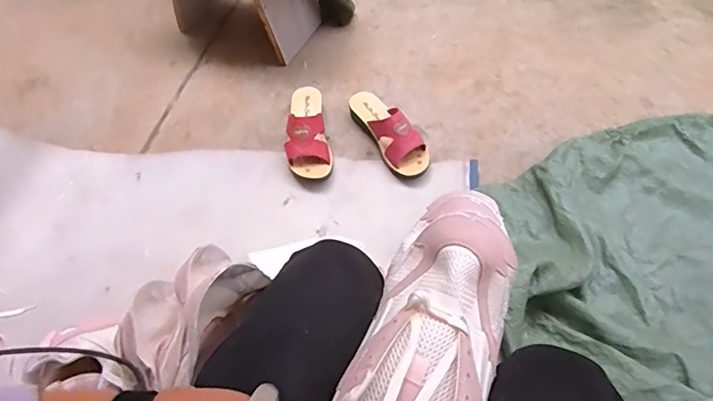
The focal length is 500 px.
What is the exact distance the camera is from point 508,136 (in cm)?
102.9

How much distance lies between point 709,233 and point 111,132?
1188 millimetres

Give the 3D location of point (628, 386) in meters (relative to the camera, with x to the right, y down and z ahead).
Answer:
(0.397, 0.272, 0.726)

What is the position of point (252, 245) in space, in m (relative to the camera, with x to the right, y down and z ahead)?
(-0.194, 0.083, 0.935)

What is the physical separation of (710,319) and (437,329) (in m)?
0.637

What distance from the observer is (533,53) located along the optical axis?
116.2 cm

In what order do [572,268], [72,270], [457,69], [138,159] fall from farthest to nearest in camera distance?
[457,69] → [138,159] → [72,270] → [572,268]

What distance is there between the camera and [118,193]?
979 mm

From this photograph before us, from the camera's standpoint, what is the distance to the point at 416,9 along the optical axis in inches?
48.31

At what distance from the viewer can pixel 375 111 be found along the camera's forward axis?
1.009 metres

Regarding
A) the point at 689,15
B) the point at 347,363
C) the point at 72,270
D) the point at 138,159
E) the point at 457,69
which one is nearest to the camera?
the point at 347,363

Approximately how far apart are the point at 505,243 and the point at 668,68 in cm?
101.1

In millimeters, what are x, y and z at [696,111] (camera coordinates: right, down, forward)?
(728, -191, 1060)

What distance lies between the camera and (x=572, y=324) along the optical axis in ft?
2.636

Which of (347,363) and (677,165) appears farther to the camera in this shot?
(677,165)

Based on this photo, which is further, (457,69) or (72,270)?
(457,69)

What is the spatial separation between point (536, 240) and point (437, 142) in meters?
0.284

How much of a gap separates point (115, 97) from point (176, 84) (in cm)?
13.0

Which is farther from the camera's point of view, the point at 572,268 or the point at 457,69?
the point at 457,69

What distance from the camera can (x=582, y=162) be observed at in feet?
3.033

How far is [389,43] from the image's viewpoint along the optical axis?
1.173 metres

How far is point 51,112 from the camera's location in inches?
42.53

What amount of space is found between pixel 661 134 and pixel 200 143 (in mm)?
941
